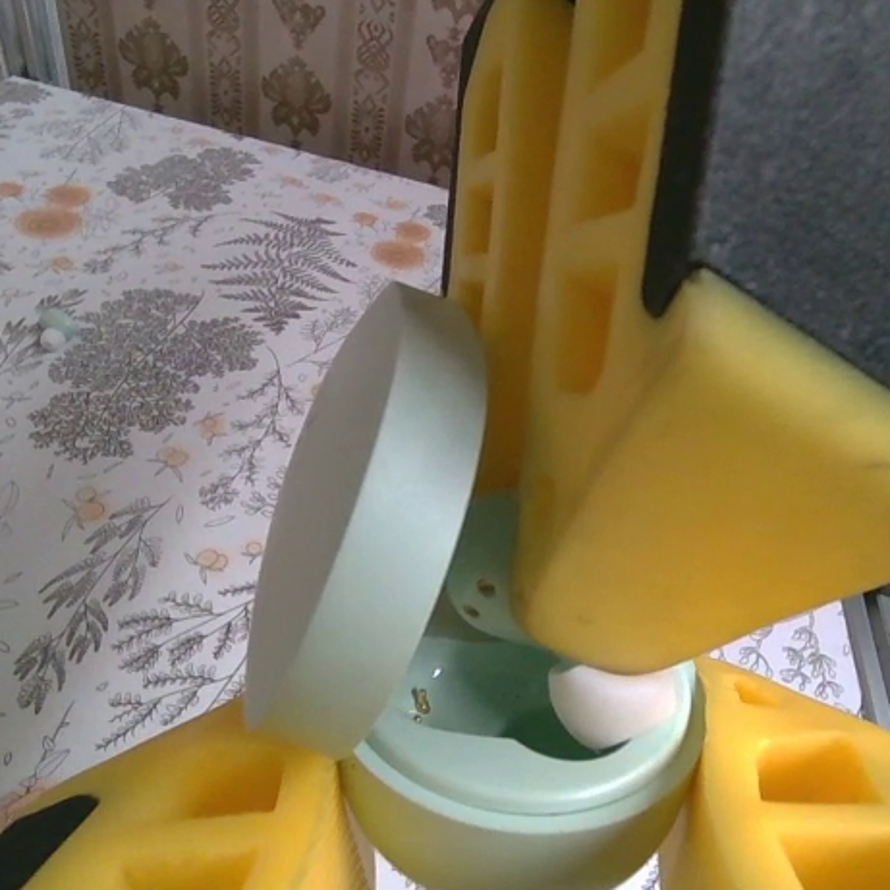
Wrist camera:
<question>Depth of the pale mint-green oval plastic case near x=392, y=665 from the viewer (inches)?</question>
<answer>2.1 in.</answer>
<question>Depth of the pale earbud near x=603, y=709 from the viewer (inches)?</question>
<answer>2.5 in.</answer>
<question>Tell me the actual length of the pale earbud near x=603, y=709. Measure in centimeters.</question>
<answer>1.1 cm.</answer>
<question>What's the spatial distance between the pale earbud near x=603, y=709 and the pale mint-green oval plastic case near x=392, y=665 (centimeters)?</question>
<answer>2.1 cm.</answer>
